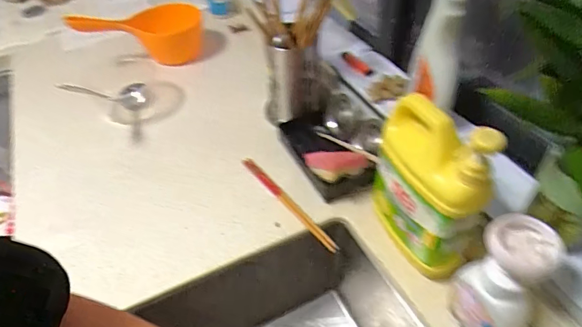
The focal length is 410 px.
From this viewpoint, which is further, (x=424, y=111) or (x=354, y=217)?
(x=354, y=217)

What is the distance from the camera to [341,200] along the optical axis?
0.65 metres

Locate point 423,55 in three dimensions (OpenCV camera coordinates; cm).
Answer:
(19.5, -15.8, 60.1)

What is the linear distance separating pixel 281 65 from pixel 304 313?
0.46 m

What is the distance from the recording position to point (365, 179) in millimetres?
628

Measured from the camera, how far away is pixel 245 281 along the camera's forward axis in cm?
65.0

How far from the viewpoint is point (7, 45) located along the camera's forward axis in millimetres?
1093

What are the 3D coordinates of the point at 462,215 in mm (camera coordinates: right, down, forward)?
(192, 58, 457)

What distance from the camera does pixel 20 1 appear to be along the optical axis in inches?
49.50

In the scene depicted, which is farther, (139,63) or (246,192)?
(139,63)

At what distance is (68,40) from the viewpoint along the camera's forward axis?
1035 millimetres

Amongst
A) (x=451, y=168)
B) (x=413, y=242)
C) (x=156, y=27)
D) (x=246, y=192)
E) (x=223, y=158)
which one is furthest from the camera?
(x=156, y=27)

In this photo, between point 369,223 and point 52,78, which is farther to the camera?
point 52,78

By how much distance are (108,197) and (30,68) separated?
0.56 metres

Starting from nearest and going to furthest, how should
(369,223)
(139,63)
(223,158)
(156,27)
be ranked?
(369,223) < (223,158) < (139,63) < (156,27)

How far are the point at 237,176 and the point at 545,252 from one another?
18.62 inches

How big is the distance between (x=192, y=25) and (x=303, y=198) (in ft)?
1.88

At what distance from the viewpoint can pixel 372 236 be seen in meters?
0.60

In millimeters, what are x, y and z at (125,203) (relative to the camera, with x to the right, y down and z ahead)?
(-287, 69, 710)

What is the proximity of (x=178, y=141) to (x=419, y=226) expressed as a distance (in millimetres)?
501

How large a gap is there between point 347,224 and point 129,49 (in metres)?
0.66

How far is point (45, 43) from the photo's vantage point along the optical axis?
41.59 inches

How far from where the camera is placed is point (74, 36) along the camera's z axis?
39.76 inches
